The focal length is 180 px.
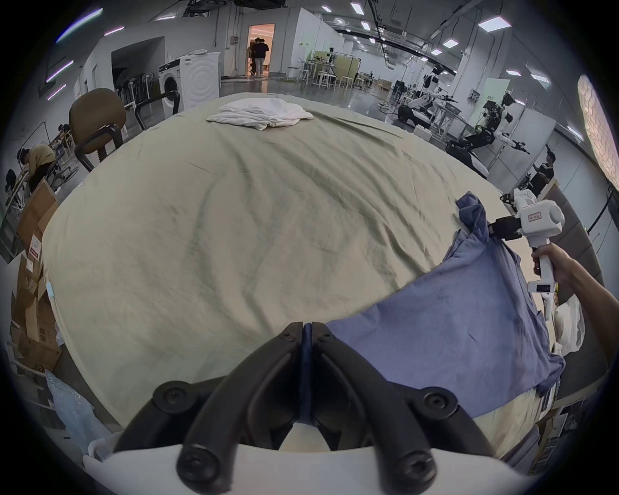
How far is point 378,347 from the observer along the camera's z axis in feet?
0.503

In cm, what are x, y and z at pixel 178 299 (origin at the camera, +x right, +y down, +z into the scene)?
(-13.6, 5.4, 15.3)

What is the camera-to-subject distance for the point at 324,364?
0.074m

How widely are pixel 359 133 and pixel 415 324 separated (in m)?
0.529

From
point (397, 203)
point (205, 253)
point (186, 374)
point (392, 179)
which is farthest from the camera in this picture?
point (392, 179)

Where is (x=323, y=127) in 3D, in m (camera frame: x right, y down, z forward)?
(0.039, -0.350, 0.454)

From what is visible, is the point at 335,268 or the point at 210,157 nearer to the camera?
the point at 335,268

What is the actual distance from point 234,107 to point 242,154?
0.284 meters

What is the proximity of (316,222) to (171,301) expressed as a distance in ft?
0.643

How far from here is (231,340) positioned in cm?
14.4

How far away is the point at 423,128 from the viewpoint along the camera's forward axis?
7.497 feet

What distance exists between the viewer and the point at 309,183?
0.280 metres

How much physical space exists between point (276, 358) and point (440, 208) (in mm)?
411

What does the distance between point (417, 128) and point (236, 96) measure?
10.147ft

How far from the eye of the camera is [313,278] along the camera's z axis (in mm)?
192

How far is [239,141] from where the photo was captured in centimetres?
33.9

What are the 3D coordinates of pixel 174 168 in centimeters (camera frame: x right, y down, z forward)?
(-26.0, -15.2, 26.6)

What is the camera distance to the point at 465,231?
0.298m

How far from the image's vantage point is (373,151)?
15.89 inches

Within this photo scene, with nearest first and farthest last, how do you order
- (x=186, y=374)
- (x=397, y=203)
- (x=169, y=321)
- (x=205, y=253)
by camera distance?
(x=186, y=374) → (x=169, y=321) → (x=205, y=253) → (x=397, y=203)

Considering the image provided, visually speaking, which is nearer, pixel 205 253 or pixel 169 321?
pixel 169 321

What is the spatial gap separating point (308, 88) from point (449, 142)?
3.443 m

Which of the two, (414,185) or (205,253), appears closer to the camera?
(205,253)
